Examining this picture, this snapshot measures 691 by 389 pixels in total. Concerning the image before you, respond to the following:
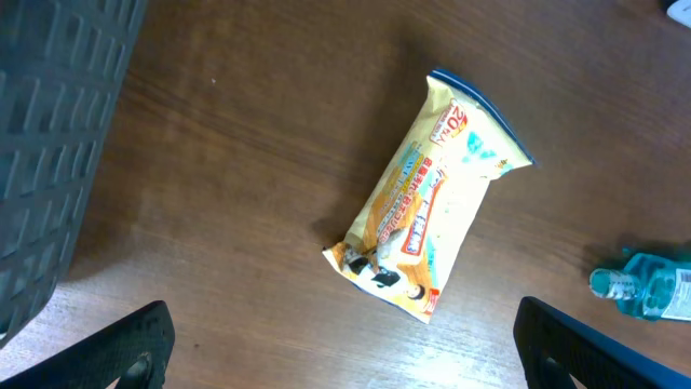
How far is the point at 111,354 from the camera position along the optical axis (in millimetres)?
71

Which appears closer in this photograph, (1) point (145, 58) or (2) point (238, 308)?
(1) point (145, 58)

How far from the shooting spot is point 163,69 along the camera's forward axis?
29.6 cm

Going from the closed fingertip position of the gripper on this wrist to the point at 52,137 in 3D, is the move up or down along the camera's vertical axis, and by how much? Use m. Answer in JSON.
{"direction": "up", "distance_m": 0.066}

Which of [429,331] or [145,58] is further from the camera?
[429,331]

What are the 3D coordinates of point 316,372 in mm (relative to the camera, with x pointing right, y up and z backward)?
(-31, -185, -364)

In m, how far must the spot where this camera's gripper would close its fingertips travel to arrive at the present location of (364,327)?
0.290

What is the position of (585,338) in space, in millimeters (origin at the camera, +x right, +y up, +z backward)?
(50, -30, -73)

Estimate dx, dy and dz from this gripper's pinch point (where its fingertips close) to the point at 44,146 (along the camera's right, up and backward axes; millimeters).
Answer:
(-168, 61, -99)

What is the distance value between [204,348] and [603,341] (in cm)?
35.0

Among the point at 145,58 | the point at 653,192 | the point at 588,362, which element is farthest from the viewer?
the point at 653,192

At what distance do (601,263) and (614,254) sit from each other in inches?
0.74

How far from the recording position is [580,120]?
368mm

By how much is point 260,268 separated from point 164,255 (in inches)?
3.44

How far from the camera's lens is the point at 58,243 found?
25.8 centimetres

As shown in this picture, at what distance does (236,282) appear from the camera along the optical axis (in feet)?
1.099

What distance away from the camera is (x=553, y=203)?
0.379m

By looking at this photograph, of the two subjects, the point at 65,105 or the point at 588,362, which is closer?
the point at 588,362

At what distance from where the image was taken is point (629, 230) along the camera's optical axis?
400 millimetres

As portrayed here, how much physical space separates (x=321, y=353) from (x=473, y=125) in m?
0.268

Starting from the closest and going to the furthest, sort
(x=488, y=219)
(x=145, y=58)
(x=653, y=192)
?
(x=145, y=58)
(x=488, y=219)
(x=653, y=192)

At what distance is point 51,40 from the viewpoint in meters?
0.169

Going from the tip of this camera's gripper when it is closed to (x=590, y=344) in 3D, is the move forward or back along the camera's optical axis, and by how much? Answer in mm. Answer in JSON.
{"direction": "back", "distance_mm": 24}

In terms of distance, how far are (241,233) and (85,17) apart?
0.648 ft

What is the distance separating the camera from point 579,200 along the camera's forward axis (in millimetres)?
383

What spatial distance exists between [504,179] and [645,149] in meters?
0.173

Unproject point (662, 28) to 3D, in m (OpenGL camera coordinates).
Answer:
(0.333, 0.176, -0.367)
